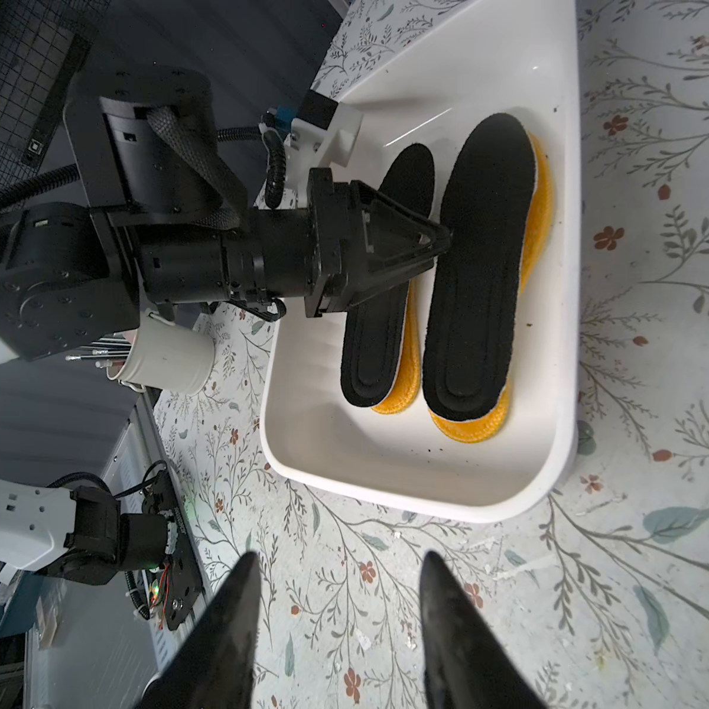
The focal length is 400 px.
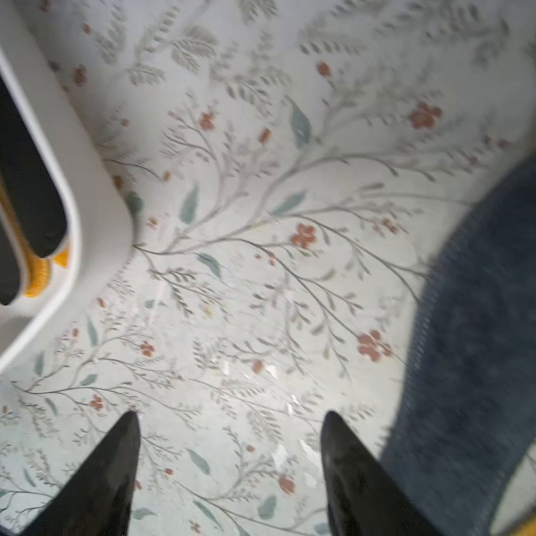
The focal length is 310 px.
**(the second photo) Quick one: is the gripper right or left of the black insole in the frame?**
Right

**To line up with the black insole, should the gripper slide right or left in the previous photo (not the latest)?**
Right

